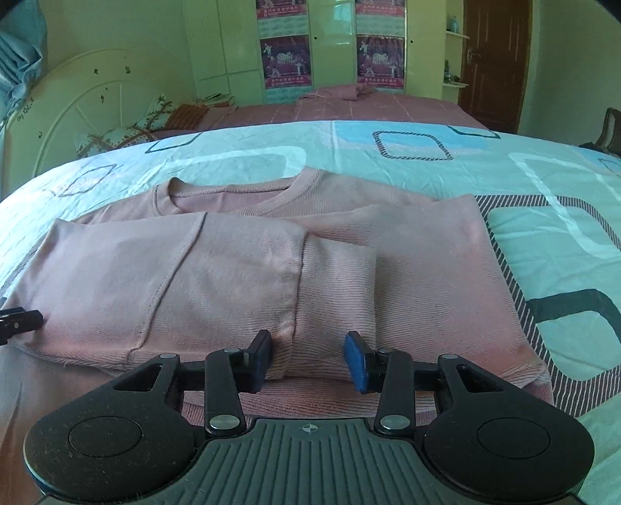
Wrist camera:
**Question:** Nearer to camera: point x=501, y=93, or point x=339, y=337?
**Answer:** Point x=339, y=337.

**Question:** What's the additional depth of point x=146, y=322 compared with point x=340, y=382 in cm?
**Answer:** Approximately 2.4cm.

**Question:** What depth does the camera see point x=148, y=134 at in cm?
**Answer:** Approximately 108.8cm.

